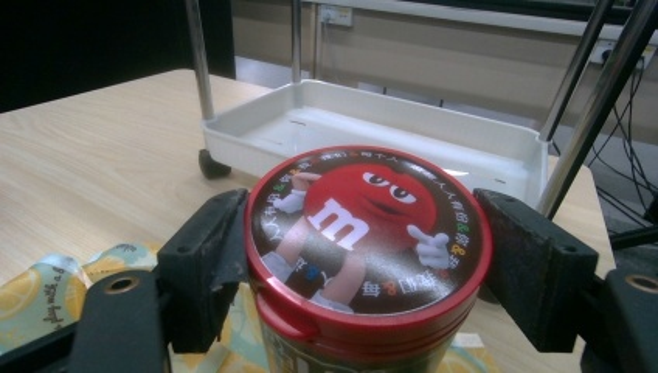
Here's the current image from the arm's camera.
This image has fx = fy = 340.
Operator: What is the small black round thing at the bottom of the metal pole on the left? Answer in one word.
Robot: Wheel
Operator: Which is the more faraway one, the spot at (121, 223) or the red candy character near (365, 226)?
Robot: The spot at (121, 223).
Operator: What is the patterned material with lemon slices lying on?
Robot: The wooden table
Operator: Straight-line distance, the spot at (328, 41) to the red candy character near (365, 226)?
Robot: 1.891 m.
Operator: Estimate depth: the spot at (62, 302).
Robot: 0.185 m.
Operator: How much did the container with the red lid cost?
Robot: The photo doesn't show a price, so I can't tell what it cost.
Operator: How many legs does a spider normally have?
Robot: A spider normally has eight legs.
